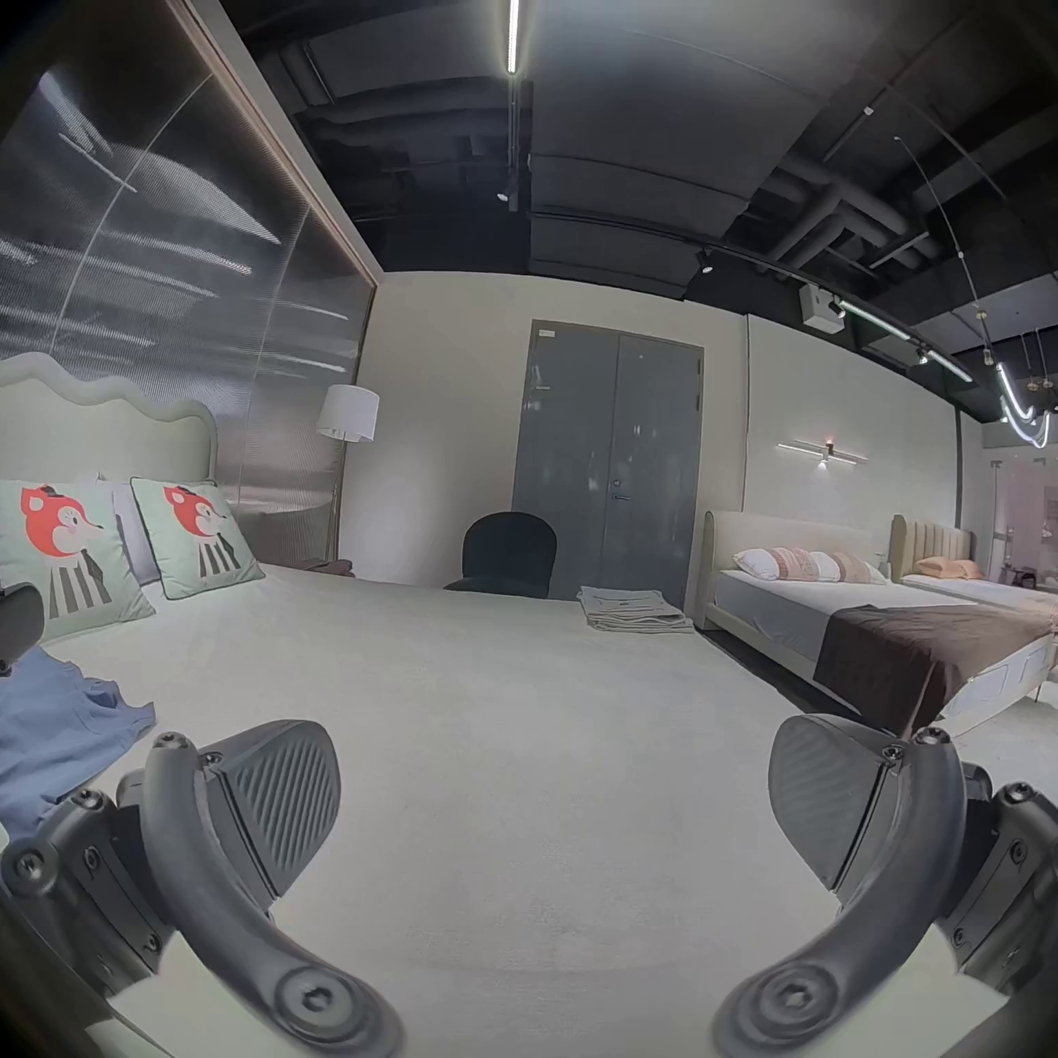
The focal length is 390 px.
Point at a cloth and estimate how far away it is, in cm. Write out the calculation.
Location: (612, 612)
Endpoints: (583, 607), (683, 613)
Apparent size = √((683 - 583)² + (613 - 607)²) = 100 px
Actual size ≈ 29.9 cm
Depth = focal length × actual size / apparent size = 390 × 29.9 / 100 = 116.6 cm
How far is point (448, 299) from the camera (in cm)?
272.2
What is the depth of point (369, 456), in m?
2.700
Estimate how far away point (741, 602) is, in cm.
237.1
